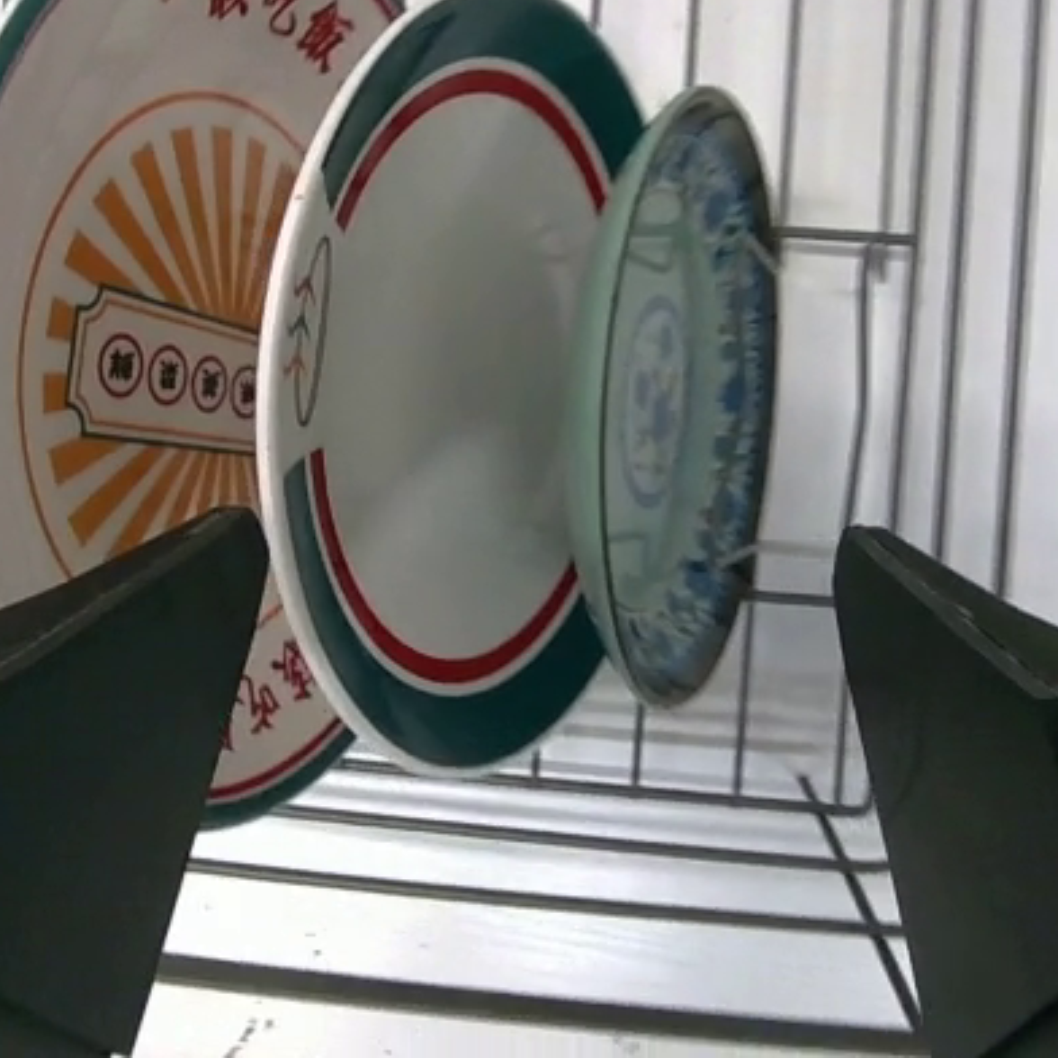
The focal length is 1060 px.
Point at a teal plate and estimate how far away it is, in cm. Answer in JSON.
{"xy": [673, 384], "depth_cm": 27.7}
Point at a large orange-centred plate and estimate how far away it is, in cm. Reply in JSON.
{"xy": [168, 60], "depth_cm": 20.6}
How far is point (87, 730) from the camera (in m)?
0.100
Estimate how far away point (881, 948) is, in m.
0.333
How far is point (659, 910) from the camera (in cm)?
33.9
